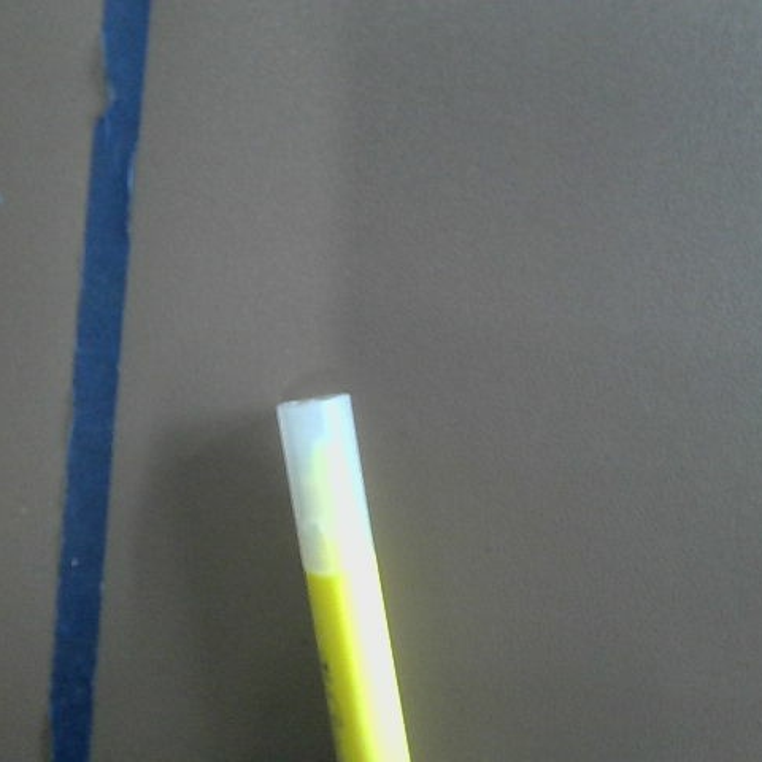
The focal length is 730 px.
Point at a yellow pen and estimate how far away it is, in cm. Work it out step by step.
Position in the image: (316, 427)
Edge pixels: (309, 588), (378, 576)
Span in the image = sqrt((378 - 309)^2 + (588 - 576)^2) = 70 px
Physical span: about 1.4 cm
Distance = focal length * physical span / span in the image = 730 * 1.4 / 70 = 14.6 cm
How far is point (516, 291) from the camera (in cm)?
16.1
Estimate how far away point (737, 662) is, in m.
0.167
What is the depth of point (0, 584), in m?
0.163
